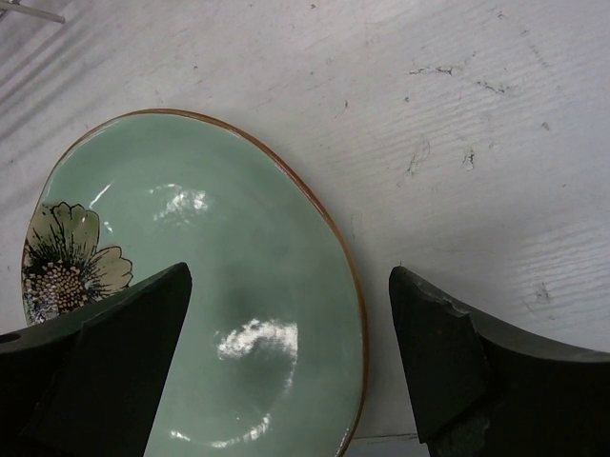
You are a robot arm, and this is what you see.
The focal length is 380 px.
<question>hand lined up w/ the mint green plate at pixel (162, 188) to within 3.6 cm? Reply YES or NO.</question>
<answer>NO</answer>
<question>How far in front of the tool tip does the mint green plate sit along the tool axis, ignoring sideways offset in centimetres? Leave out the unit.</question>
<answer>6</answer>
